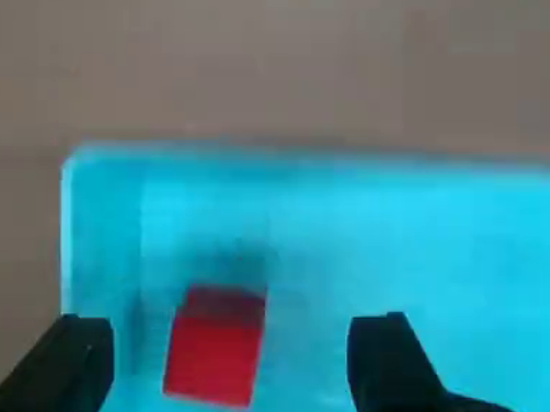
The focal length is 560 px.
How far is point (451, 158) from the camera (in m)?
0.327
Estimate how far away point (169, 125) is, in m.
0.326
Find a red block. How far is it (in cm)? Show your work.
Location: (216, 342)
Edges: (206, 402), (224, 289)
Size in the image = √((224 - 206)² + (402 - 289)²) = 114 px
Real size ≈ 6.2 cm
Distance = focal length × real size / size in the image = 560 × 6.2 / 114 = 30.5 cm
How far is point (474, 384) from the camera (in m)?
0.349
